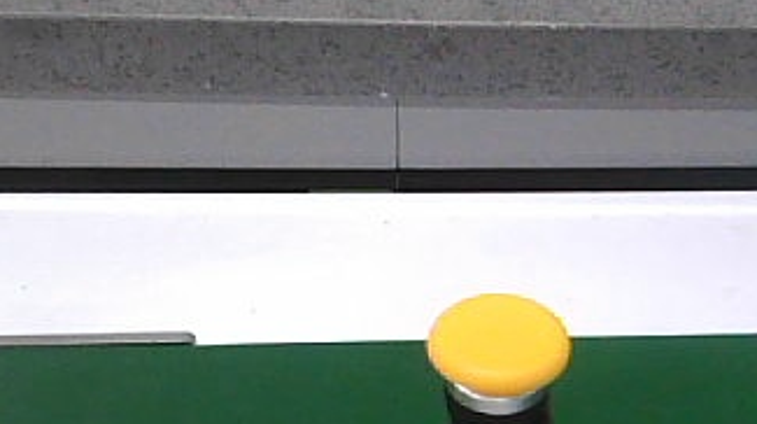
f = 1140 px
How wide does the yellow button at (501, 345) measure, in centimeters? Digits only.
3.8

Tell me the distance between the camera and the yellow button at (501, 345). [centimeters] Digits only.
30.6

